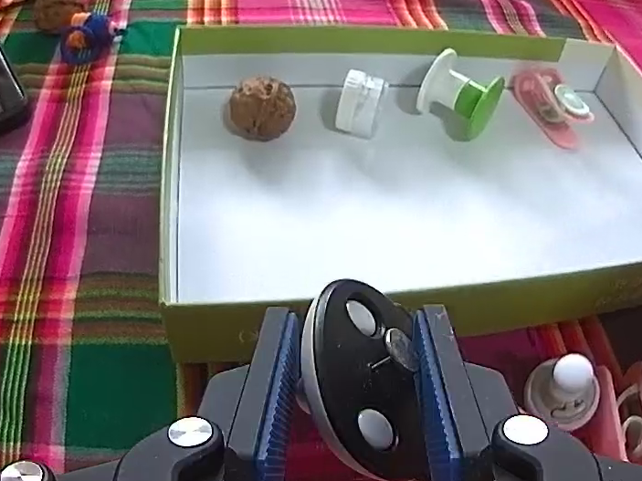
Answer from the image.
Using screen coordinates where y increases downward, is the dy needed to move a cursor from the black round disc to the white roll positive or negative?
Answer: negative
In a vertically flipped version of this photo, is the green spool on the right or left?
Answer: right
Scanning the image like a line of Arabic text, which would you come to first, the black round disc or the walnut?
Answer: the black round disc
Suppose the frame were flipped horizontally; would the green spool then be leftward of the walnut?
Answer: yes
